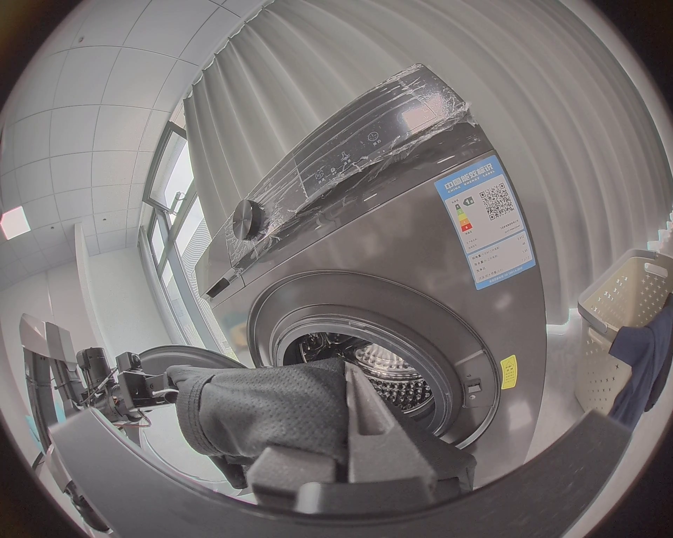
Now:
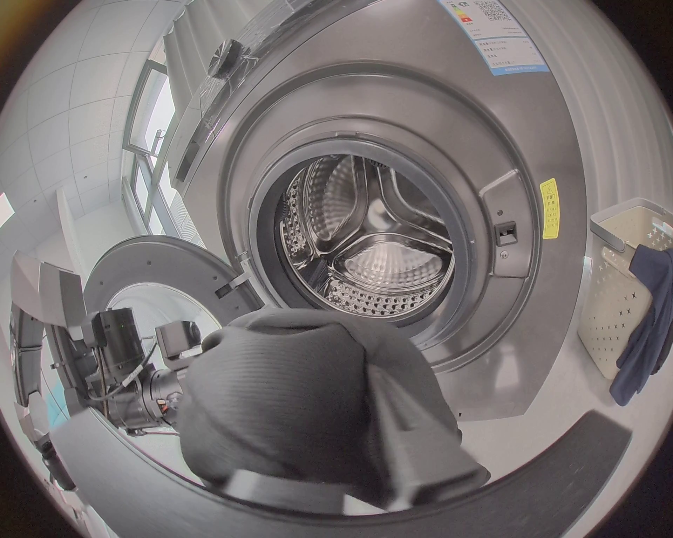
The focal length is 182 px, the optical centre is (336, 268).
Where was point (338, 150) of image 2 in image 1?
[348, 332]
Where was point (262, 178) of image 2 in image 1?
[288, 331]
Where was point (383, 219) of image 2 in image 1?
hidden
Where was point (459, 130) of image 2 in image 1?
[439, 328]
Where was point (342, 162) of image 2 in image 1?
hidden
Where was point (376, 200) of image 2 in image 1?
hidden
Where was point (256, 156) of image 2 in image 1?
[281, 311]
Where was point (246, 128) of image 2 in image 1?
[272, 289]
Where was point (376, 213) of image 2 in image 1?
hidden
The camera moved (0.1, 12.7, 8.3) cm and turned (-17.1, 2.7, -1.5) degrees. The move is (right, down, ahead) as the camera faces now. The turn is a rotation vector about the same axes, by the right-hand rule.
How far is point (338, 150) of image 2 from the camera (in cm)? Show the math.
Same point in image 1: (348, 332)
Lens distortion: too large to triangulate
Depth by eye ~ 15.6 cm
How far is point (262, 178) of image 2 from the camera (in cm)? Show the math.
Same point in image 1: (288, 331)
Lens distortion: too large to triangulate
Depth by eye ~ 20.6 cm
